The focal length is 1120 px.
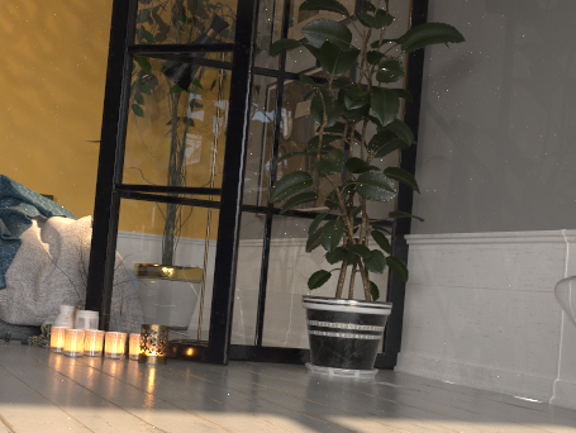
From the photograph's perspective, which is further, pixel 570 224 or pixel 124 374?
pixel 570 224

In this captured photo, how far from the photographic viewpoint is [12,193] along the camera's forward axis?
5.21 m

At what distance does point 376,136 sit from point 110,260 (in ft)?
3.87

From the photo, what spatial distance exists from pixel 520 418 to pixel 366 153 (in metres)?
1.94

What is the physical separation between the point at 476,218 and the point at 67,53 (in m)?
3.56

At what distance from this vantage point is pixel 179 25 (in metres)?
4.39

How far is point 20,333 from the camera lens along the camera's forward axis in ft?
15.8

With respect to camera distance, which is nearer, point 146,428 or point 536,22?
point 146,428

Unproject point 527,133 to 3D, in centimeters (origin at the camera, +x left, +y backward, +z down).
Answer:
(-89, -417, -31)

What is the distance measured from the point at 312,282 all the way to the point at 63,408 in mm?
1988

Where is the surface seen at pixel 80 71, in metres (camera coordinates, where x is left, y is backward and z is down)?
(1.31, -7.12, -0.92)

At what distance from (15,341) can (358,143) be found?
1667 millimetres

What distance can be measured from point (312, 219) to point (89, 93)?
2.83 meters

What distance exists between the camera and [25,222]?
195 inches

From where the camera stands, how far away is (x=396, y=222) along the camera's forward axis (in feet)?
16.2

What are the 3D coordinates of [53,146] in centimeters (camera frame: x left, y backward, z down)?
(147, -704, -44)

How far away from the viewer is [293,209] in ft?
15.6

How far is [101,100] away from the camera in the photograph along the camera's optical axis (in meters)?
7.17

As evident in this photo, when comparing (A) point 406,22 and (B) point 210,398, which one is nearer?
(B) point 210,398

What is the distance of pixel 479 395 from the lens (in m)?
3.90

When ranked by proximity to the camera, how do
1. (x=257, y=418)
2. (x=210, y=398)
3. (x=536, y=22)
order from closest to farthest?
(x=257, y=418) < (x=210, y=398) < (x=536, y=22)

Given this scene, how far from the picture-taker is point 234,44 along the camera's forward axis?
14.0 feet

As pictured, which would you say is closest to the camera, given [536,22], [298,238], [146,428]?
[146,428]
